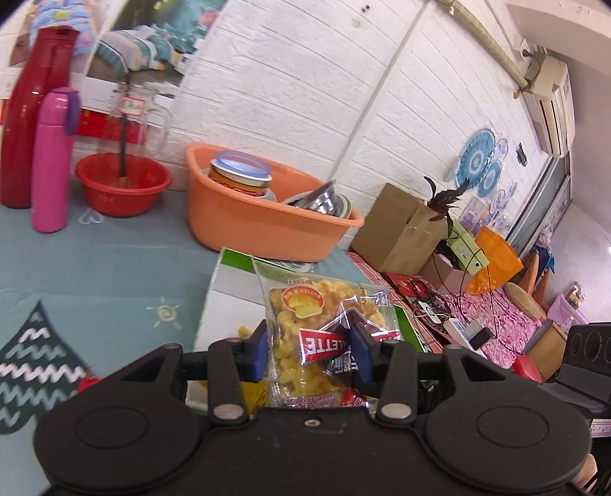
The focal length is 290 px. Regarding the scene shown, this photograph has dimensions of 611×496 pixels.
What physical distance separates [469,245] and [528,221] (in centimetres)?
159.9

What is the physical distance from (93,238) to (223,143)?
0.34 m

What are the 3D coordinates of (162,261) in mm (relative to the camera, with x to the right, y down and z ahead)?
(-213, 0, 362)

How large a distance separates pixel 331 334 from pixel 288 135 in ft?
1.90

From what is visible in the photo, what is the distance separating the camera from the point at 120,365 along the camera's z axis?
0.695 feet

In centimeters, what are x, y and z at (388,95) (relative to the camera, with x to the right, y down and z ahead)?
(20.6, -45.2, 65.9)

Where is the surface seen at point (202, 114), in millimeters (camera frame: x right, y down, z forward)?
(-224, -297, 487)

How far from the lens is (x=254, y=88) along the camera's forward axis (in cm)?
50.5

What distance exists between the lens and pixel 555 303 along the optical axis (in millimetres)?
1973

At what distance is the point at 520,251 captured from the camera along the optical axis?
2.29m

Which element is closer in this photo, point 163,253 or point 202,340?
point 202,340

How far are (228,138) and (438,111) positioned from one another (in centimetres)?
67.1

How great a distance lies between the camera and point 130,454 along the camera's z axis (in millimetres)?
39

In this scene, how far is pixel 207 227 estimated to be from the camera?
412 mm

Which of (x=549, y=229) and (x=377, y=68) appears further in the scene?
(x=549, y=229)

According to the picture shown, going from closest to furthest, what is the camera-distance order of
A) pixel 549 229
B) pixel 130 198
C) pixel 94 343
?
pixel 94 343 → pixel 130 198 → pixel 549 229

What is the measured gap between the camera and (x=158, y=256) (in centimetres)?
36.4

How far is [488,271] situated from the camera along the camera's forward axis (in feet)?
3.83

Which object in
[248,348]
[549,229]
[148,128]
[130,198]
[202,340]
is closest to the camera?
[248,348]

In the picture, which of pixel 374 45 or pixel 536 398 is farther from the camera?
pixel 374 45

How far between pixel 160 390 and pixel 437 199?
917mm

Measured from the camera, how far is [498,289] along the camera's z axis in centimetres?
161.4

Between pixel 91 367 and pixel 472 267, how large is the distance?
3.712 ft
